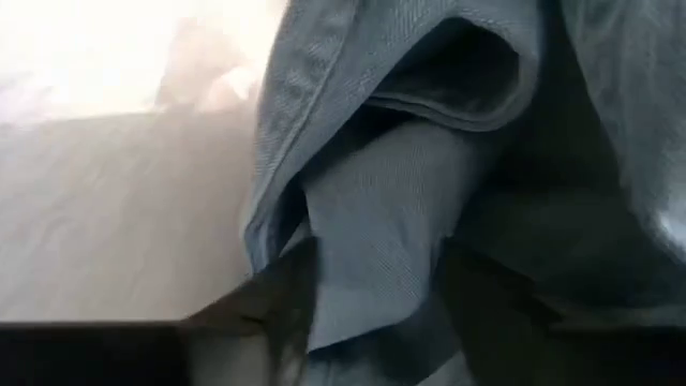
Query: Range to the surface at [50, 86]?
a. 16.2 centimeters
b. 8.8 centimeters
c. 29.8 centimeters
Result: a. 16.2 centimeters
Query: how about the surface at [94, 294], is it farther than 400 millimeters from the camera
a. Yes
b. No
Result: b. No
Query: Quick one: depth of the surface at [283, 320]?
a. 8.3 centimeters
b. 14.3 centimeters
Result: a. 8.3 centimeters
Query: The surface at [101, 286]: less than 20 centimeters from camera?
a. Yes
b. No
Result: a. Yes
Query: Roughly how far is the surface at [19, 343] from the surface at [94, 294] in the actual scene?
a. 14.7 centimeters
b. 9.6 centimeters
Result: a. 14.7 centimeters
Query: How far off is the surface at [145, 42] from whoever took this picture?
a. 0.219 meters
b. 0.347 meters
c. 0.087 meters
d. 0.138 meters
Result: a. 0.219 meters
